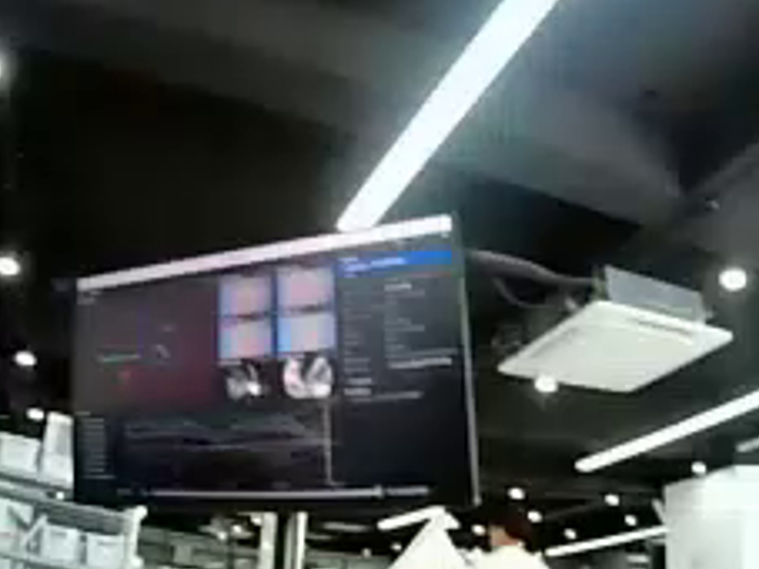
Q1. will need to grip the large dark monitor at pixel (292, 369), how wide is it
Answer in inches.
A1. 13.0 inches

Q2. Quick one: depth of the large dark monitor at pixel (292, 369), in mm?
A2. 875 millimeters

